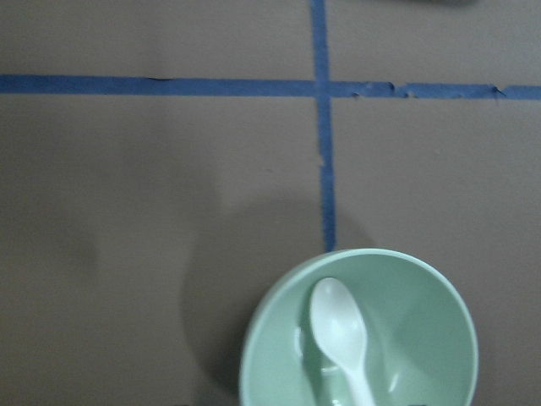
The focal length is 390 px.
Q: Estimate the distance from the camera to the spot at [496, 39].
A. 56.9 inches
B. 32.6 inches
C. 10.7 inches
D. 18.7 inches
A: C
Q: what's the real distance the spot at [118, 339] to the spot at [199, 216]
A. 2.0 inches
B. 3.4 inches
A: B
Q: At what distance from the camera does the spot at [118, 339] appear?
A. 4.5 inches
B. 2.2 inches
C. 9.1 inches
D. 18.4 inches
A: C
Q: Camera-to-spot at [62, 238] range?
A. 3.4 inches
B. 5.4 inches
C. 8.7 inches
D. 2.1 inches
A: C
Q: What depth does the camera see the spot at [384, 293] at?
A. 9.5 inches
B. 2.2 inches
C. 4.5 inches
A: A
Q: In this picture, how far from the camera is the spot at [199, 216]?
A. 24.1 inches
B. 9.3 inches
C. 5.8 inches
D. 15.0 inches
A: B
